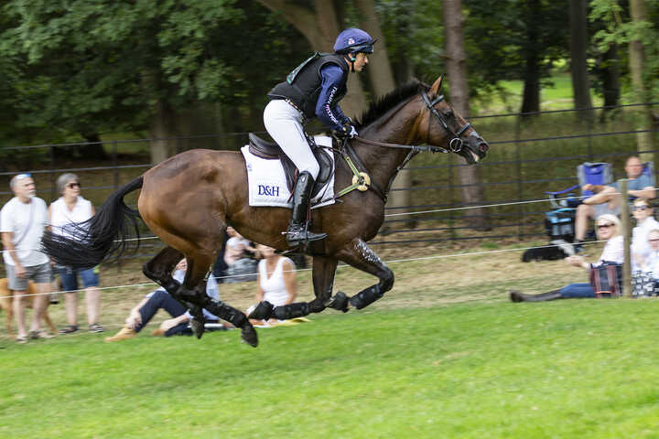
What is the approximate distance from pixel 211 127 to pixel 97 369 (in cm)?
1982

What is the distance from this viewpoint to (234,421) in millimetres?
11172

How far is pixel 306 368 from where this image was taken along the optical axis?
45.3 ft

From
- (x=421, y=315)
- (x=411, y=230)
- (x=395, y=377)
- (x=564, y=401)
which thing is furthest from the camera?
(x=411, y=230)

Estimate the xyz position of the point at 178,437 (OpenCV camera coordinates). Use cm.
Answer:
(-103, 148, 1066)

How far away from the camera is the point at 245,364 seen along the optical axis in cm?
1448

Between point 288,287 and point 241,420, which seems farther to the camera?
point 288,287

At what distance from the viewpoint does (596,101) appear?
59.1 m

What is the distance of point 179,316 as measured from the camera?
1759 cm

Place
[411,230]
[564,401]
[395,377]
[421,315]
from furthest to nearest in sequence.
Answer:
[411,230], [421,315], [395,377], [564,401]

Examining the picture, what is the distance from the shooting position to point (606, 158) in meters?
32.3

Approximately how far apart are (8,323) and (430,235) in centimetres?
1112

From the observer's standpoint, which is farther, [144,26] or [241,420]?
[144,26]

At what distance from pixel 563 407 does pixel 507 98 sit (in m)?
37.5

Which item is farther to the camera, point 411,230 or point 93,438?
point 411,230

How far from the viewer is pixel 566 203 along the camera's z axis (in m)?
24.0

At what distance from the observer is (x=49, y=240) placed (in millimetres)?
14758

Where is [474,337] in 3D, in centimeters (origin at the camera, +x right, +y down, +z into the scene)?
(135, 110, 1458)

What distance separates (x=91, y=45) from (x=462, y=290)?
9.26m

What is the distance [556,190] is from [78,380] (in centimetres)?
1869

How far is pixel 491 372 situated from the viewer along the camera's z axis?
12203 millimetres

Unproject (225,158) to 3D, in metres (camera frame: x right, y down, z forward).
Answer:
(-0.94, -0.55, 14.16)

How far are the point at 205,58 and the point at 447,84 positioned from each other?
10.9 m
